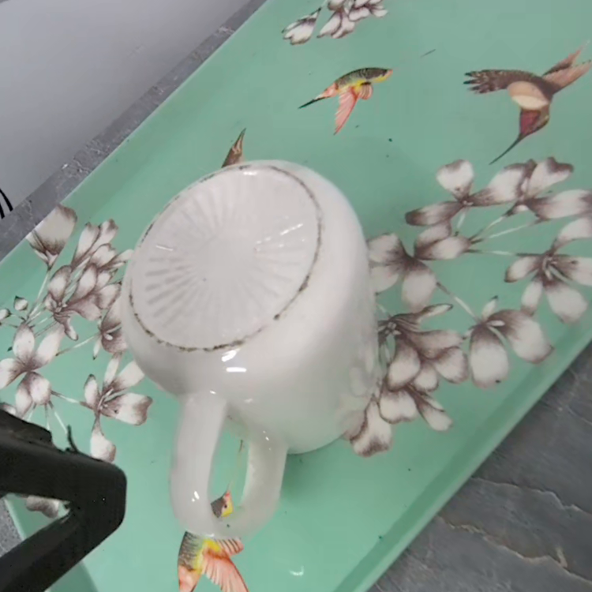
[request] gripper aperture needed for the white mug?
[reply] 83 millimetres
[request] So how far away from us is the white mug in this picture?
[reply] 172 millimetres
